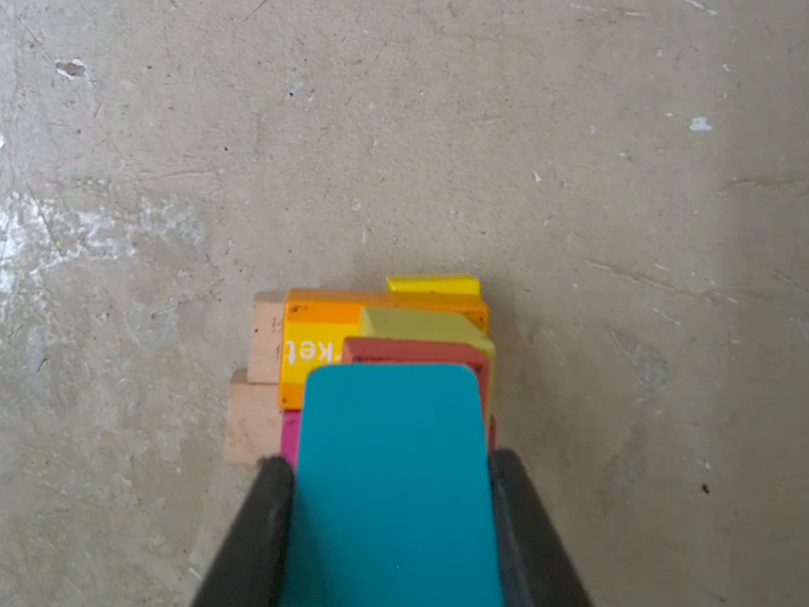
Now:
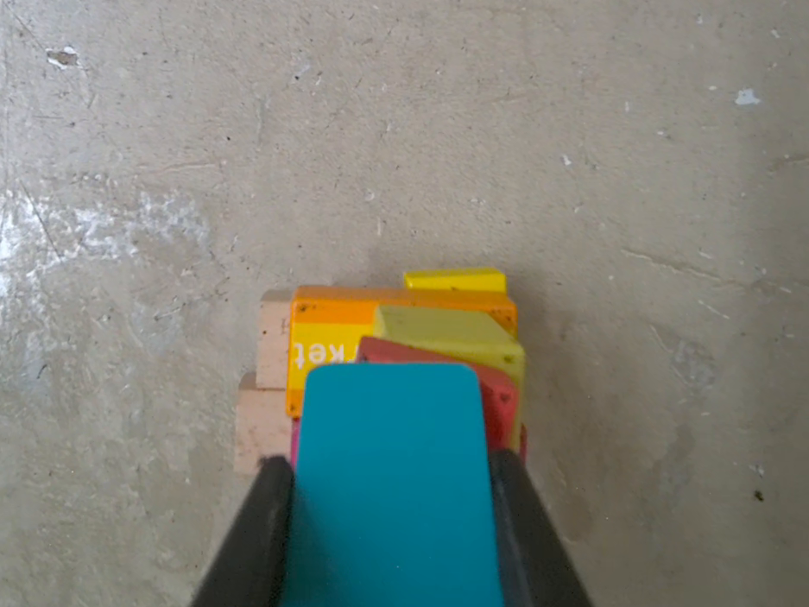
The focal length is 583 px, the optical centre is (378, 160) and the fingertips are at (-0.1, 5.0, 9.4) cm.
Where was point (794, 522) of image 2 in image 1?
[737, 513]
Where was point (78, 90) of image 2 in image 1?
[84, 99]
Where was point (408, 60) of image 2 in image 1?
[395, 81]
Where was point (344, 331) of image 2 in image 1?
[333, 330]
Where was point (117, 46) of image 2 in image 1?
[123, 59]
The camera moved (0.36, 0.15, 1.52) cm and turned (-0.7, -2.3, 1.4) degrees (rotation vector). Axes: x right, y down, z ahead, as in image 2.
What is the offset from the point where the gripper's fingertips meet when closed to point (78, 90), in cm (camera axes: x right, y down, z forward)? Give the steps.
In image 1: (84, 99)
Lens distortion: small
With the camera's turn undone = (84, 99) rotated by (0.7, 2.3, -1.4) degrees = (111, 100)
Disparity in x = 111 - 78 = 33 px
Pixels from centre = 111 - 378 = -267 px
Depth = (focal length * move right - pixels from centre * move ahead) / disparity = (583 * 0.36 - (-267) * 1.52) / 33 = (209.88 - (-405.84)) / 33 = 615.72 / 33 = 18.7 cm
Right of the camera: about -9.7 cm
Down from the camera: about -2.1 cm
Offset = (right, down, depth) - fingertips = (-9.7, -2.1, 18.7) - (-0.1, 5.0, 9.4) = (-9.6, -7.1, 9.3) cm
Between the fingers? no
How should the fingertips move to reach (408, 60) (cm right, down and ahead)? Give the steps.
In image 1: (395, 81)
Lens distortion: small, but non-square pixels can throw off triangulation
Depth by eye: about 19.0 cm
Right of the camera: about 1.0 cm
Down from the camera: about -3.1 cm
Offset = (right, down, depth) - fingertips = (1.0, -3.1, 19.0) - (-0.1, 5.0, 9.4) = (1.1, -8.1, 9.6) cm
Between the fingers? no
